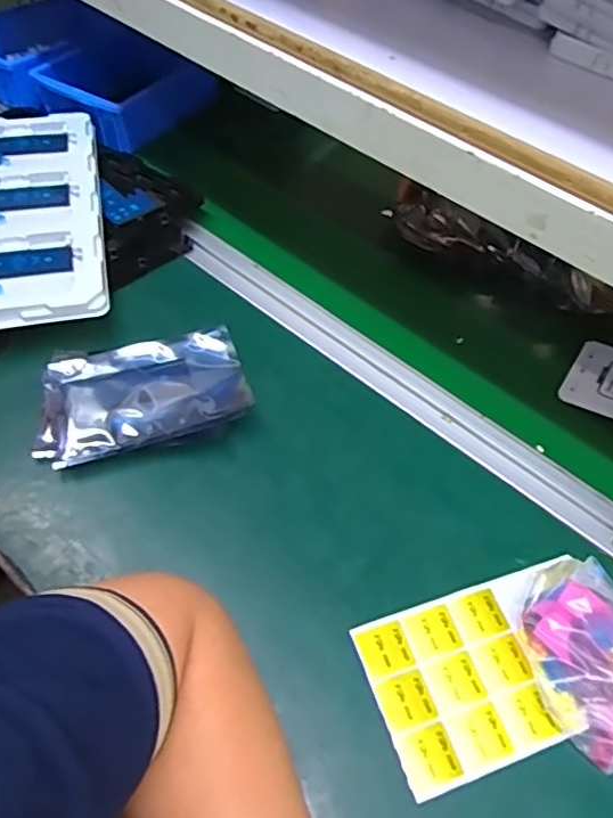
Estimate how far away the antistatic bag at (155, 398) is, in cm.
50.6
